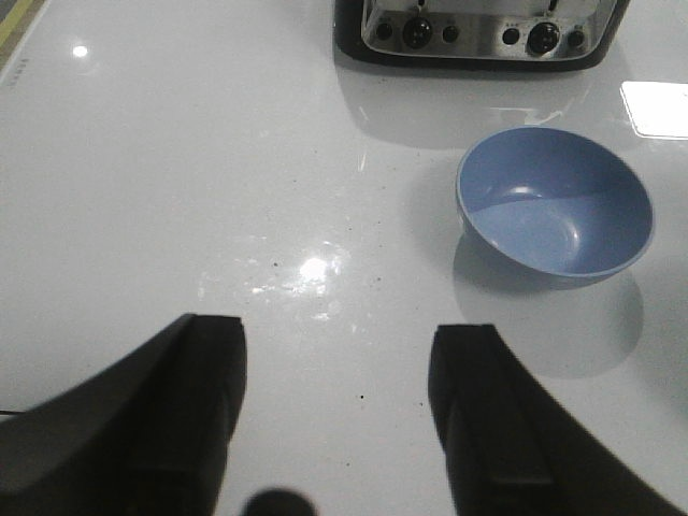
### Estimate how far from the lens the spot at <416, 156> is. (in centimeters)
46.1 centimeters

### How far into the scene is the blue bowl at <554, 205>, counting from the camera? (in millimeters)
423 millimeters

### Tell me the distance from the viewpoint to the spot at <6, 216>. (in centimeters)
41.0 centimeters

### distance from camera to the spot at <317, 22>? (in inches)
22.3 inches

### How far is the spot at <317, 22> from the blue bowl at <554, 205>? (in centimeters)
31.7 centimeters

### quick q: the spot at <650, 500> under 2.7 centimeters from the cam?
No

